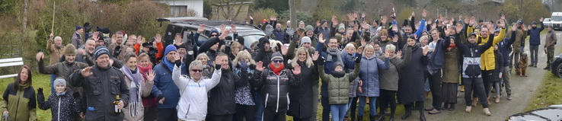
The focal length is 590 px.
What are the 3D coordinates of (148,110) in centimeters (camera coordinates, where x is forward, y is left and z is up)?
(812, 181, -69)

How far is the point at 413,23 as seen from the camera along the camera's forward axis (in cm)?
1442

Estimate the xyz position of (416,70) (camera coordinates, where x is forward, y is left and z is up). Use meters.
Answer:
(9.90, -2.26, -0.17)

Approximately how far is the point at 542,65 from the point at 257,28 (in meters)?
8.88

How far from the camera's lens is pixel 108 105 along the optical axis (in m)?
6.89

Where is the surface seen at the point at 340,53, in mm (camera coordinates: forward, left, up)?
(9617, -970, 111)

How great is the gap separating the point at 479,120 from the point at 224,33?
4.64 metres

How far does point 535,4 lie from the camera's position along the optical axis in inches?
1672

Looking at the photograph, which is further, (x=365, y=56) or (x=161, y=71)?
(x=365, y=56)

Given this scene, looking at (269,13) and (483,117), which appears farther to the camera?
(269,13)

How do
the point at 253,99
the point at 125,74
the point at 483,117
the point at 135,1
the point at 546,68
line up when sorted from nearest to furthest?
the point at 125,74
the point at 253,99
the point at 483,117
the point at 546,68
the point at 135,1

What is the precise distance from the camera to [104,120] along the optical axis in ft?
22.8

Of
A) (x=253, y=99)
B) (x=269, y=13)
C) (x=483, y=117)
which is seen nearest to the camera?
(x=253, y=99)

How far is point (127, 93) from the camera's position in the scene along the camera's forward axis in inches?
283

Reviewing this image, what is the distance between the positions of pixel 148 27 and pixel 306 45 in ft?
42.5

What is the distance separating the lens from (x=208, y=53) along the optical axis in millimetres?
8828

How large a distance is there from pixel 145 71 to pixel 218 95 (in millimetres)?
997

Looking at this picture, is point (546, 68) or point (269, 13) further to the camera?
point (269, 13)

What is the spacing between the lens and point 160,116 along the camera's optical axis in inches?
319

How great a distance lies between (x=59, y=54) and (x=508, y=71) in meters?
8.87

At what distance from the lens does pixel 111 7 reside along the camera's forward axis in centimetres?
2169

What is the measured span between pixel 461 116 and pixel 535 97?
293cm

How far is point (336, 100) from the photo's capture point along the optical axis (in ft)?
29.2
